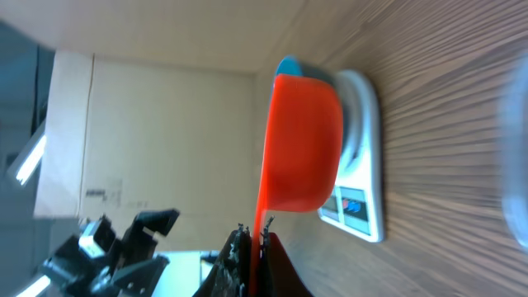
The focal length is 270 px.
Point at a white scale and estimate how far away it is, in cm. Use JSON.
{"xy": [351, 210], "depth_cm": 34.7}
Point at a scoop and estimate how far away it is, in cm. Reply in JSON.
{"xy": [303, 141], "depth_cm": 10.0}
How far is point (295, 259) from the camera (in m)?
0.59
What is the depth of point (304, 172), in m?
0.10
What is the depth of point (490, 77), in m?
0.20
